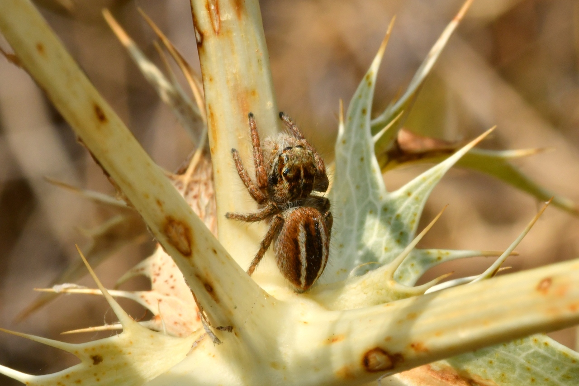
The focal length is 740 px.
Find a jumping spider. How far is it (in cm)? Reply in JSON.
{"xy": [289, 202], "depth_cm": 5.2}
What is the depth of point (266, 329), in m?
0.038
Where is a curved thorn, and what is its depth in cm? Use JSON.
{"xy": [510, 248], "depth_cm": 3.7}
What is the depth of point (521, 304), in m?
0.031
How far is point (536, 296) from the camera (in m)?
0.030
